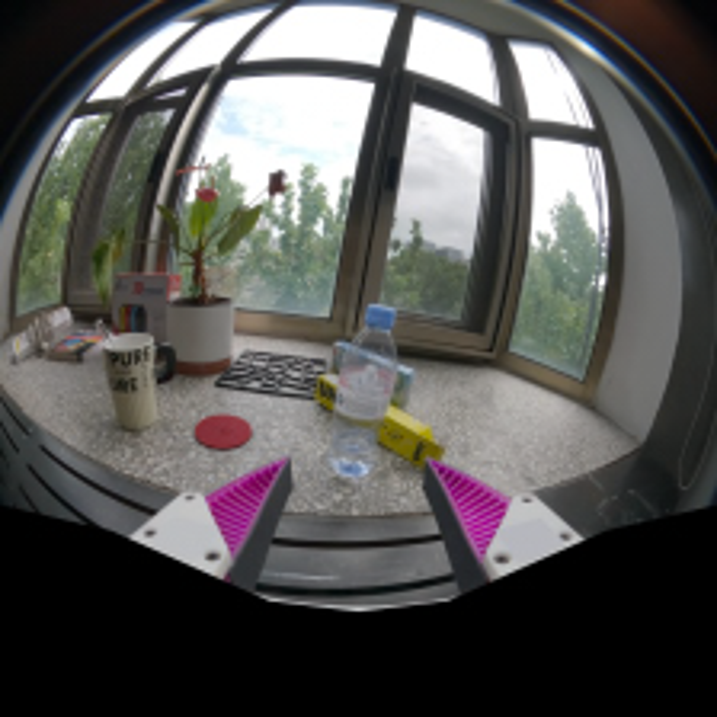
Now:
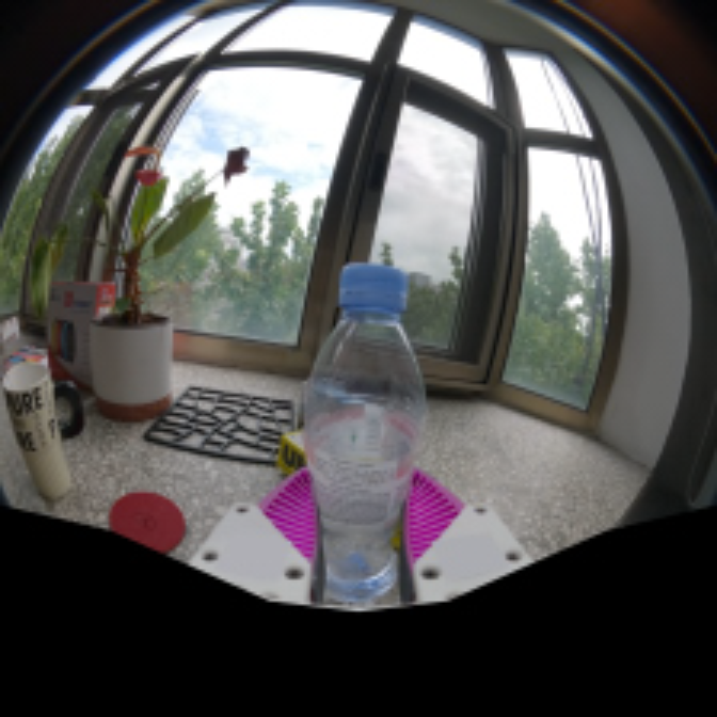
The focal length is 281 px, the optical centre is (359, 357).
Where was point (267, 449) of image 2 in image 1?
[307, 389]
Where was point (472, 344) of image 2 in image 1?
[480, 317]
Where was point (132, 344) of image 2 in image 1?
[207, 318]
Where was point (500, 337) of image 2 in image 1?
[505, 312]
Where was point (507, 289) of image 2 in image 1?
[511, 269]
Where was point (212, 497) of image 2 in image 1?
[270, 416]
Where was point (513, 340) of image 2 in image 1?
[519, 315]
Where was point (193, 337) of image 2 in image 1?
[241, 313]
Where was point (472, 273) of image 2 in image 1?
[479, 255]
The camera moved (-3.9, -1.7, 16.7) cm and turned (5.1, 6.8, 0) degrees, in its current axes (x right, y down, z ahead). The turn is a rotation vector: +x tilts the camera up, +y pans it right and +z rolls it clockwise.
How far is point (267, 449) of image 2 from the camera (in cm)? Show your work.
In image 1: (307, 389)
Lens distortion: too large to triangulate
Depth ≈ 37.6 cm
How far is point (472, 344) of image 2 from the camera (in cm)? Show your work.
In image 1: (480, 317)
Lens distortion: too large to triangulate
Depth ≈ 90.7 cm
